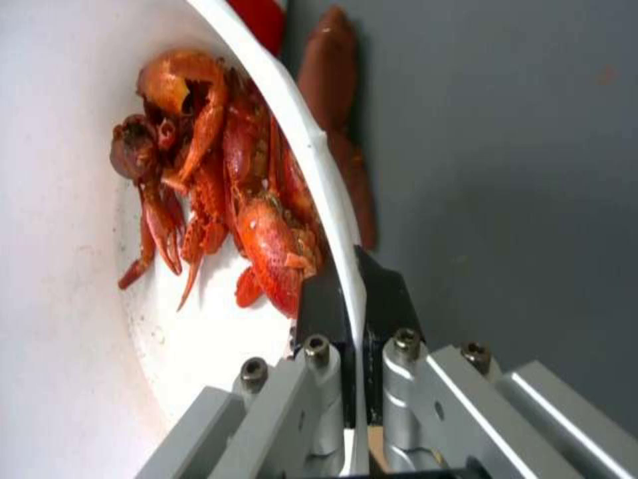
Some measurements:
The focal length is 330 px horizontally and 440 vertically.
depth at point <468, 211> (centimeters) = 33.2
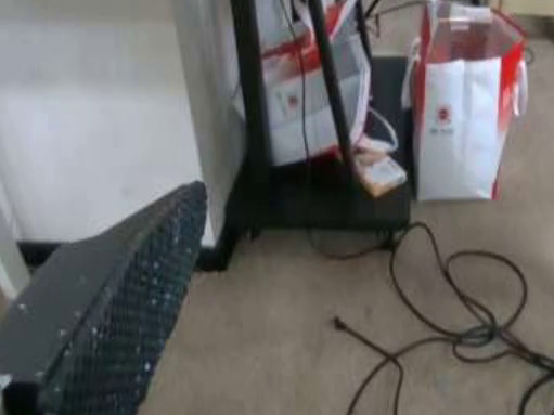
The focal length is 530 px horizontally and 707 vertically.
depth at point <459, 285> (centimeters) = 109.9
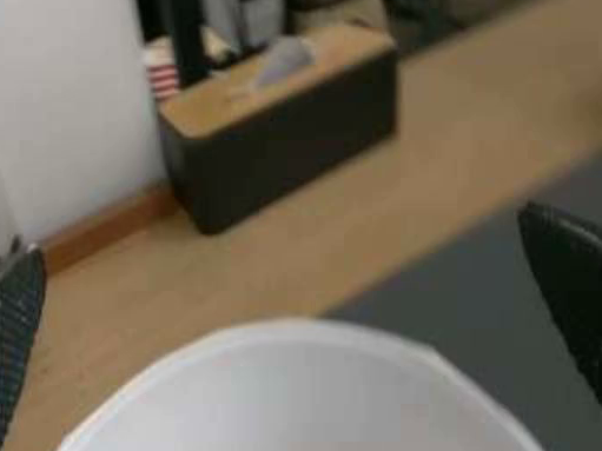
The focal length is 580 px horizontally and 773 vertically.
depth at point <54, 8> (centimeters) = 48.5
